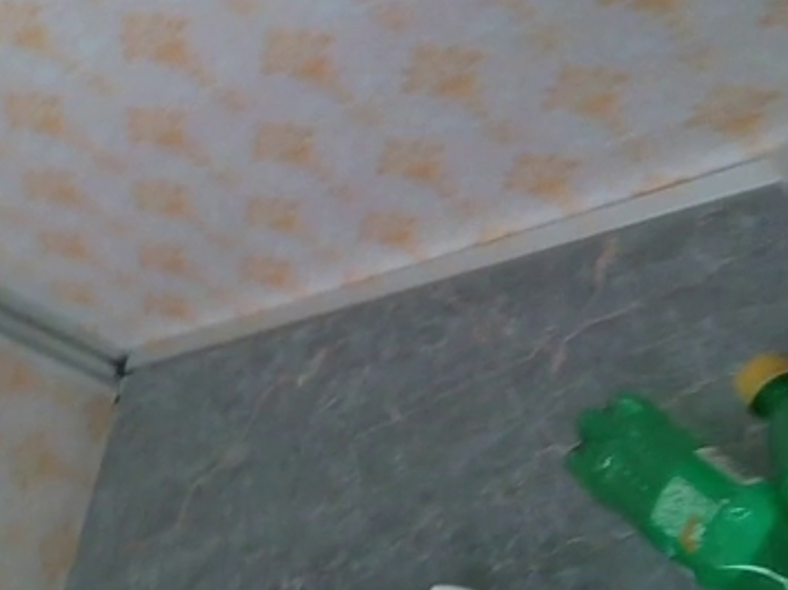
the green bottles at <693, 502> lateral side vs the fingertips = right
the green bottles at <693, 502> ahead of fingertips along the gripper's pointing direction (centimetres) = 23.8
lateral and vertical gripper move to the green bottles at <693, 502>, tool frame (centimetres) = right 14.1, down 25.5
